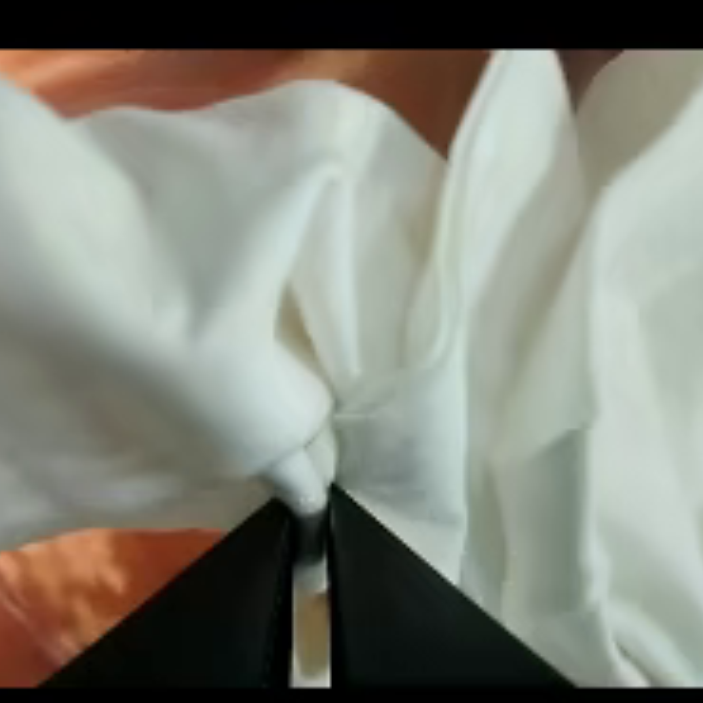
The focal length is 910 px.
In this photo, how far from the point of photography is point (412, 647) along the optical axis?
0.116m

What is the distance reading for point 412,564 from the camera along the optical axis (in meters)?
0.138

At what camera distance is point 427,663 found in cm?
11.4

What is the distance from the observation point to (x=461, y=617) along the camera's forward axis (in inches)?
4.83
